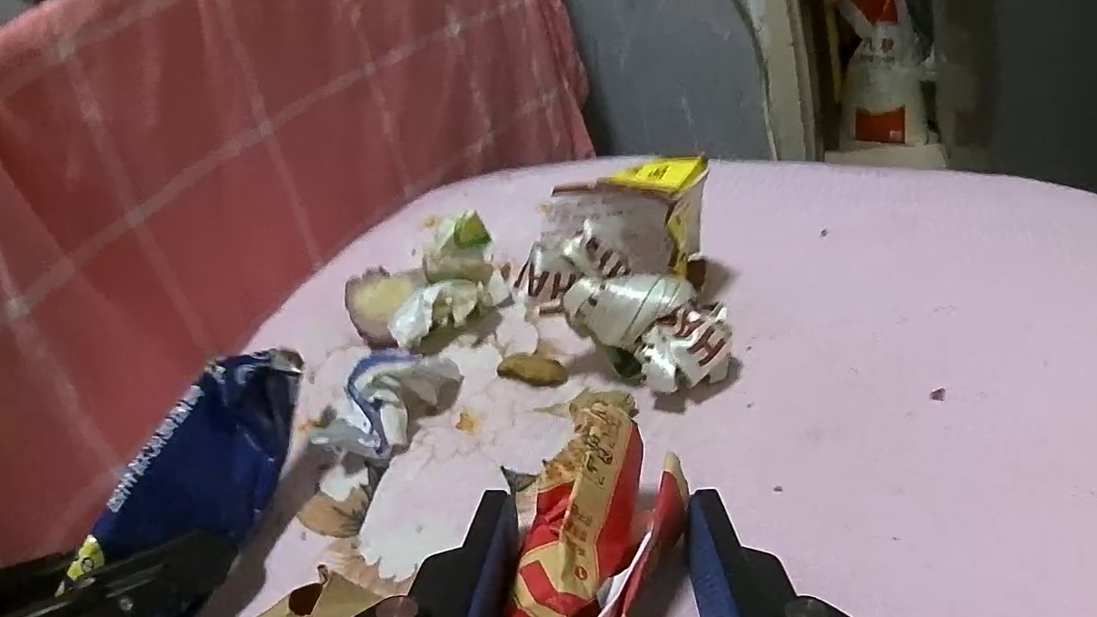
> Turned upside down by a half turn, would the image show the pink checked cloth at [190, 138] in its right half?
yes
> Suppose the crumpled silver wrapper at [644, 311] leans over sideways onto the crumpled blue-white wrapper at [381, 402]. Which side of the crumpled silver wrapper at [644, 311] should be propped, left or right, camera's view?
left
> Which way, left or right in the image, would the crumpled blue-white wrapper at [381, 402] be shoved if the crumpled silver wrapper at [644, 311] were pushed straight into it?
left
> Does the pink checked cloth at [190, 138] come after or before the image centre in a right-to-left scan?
after
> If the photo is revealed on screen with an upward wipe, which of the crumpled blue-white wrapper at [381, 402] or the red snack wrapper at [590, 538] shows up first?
the red snack wrapper
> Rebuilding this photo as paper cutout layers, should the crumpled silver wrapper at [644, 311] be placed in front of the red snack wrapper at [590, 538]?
no
